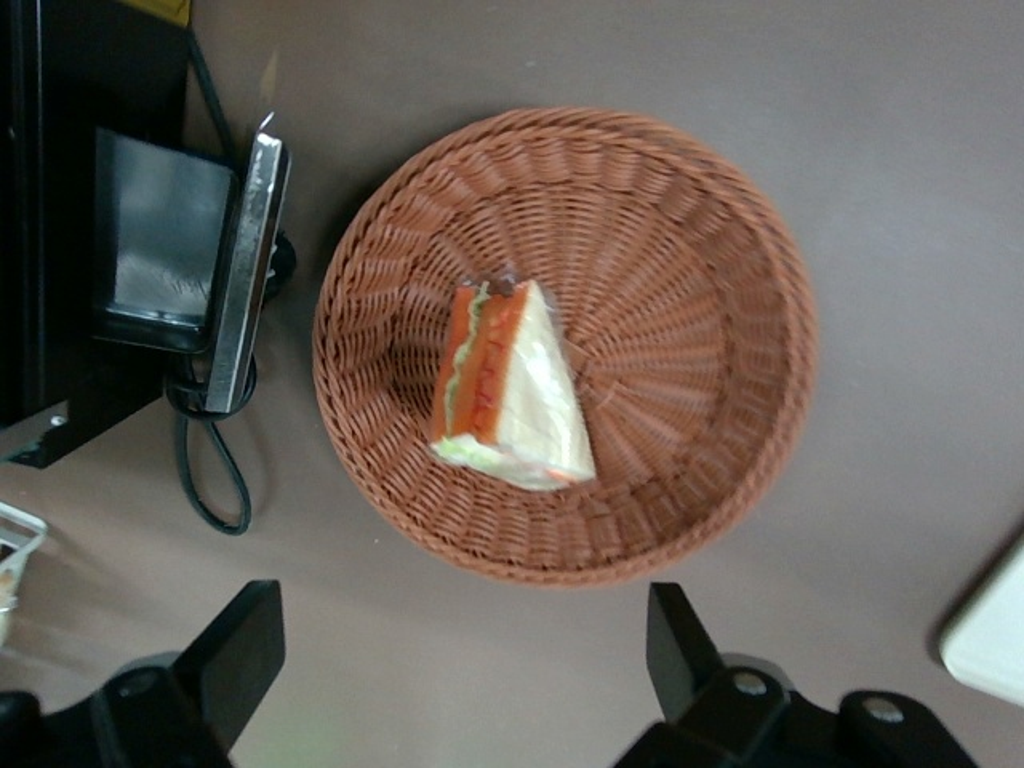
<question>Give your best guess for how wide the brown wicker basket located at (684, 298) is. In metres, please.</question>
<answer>0.285 m</answer>
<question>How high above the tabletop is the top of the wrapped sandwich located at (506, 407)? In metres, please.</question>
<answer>0.133 m</answer>
